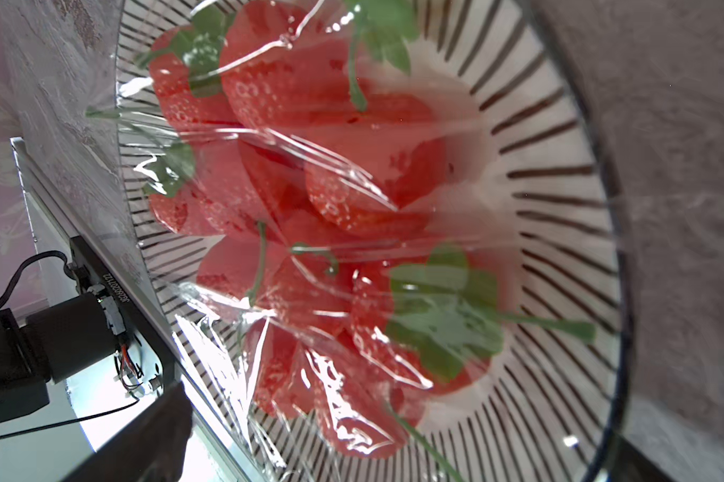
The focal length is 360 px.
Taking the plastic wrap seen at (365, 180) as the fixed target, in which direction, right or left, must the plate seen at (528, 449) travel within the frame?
Left
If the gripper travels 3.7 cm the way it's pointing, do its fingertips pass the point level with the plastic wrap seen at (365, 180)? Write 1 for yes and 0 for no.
1
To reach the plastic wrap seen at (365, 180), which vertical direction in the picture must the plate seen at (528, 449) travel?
Up
